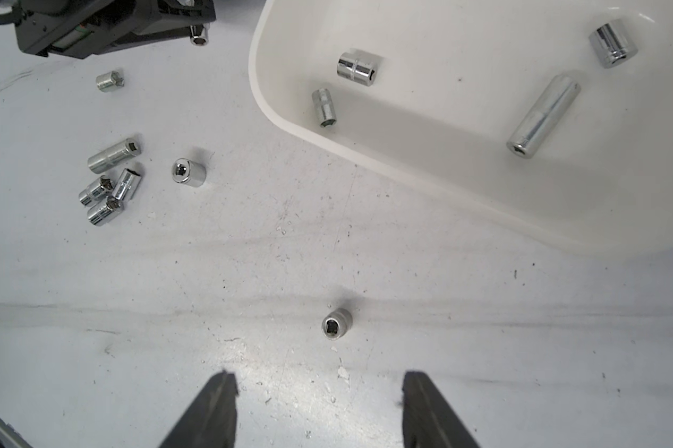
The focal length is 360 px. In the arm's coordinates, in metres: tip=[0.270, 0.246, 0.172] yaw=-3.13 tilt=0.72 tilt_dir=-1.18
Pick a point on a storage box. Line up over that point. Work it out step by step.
Storage box: pixel (474, 51)
Going straight down, the gripper lands at: (393, 315)
Error right in the image ≈ 0.063 m
Error up in the image ≈ 0.165 m
Image right, in the arm's axes = (cos(yaw), sin(yaw)) = (cos(-3.13), sin(-3.13)) = (-1.000, -0.012)
Image up, in the arm's axes = (-sin(yaw), cos(yaw)) = (0.012, -1.000)
Move = error right * image right + error up * image up = 0.063 * (-1.000, -0.012) + 0.165 * (0.012, -1.000) = (-0.061, -0.166) m
New position = tip + move = (0.270, 0.246) + (-0.061, -0.166) = (0.209, 0.080) m
Length of the move = sqrt((-0.061)^2 + (-0.166)^2) = 0.177 m
Already lined up (within 0.02 m)? 0.177 >= 0.02, so no
